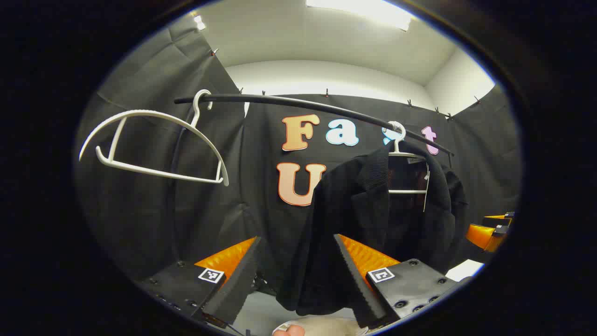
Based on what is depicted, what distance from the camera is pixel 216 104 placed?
70.0 centimetres

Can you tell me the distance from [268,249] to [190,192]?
0.69 m

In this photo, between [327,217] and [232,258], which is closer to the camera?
[232,258]

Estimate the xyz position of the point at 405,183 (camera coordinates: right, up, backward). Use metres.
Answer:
(0.247, -0.035, -0.278)

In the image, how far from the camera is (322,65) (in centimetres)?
133.0

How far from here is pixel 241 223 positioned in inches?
35.54

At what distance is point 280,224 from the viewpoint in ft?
3.03

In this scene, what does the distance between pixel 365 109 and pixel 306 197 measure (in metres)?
0.84

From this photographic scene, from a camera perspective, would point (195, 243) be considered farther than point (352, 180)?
Yes

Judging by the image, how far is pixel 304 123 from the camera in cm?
101.6

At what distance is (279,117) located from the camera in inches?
41.24

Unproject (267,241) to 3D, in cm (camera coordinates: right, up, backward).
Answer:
(-21.4, -56.6, -92.2)

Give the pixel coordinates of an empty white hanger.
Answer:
(154, 144)

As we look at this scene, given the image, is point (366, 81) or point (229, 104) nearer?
point (229, 104)

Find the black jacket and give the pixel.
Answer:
[372,209]

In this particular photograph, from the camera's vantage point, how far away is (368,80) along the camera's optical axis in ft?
4.06

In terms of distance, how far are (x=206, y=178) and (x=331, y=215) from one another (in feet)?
2.13

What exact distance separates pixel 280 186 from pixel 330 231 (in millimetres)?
631

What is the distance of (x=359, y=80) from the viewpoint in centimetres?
124.7
